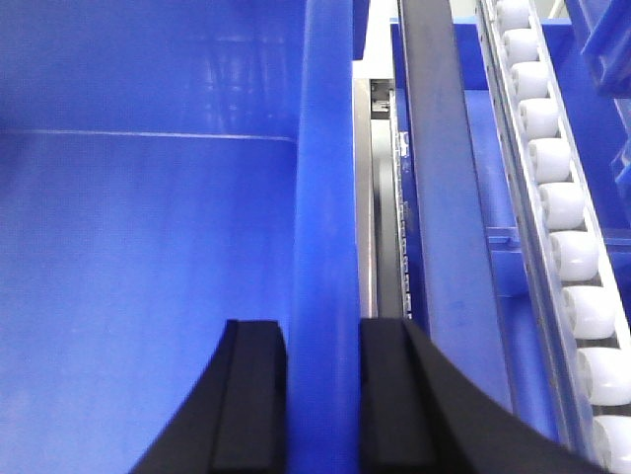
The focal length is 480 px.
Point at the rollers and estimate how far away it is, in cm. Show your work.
Pixel: (552, 203)
Endpoints: (560, 183), (565, 229)
Span in the image = sqrt((565 - 560)^2 + (229 - 183)^2) = 46 px
Actual span: about 3.0 cm
Depth = focal length * actual span / span in the image = 480 * 3.0 / 46 = 31.3 cm
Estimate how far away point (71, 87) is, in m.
0.286
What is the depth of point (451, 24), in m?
0.366
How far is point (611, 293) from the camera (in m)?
0.278
